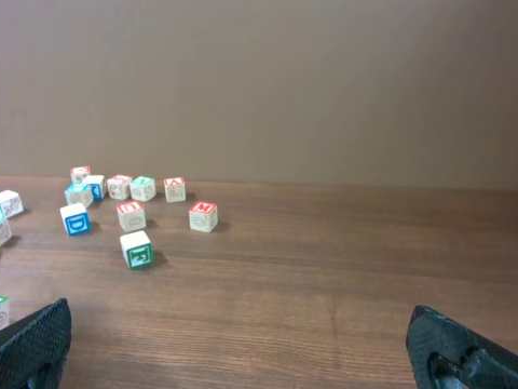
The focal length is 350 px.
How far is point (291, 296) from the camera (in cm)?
37.0
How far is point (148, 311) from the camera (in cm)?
35.1
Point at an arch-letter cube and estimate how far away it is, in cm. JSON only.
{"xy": [203, 211], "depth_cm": 48.0}
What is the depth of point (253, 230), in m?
0.490
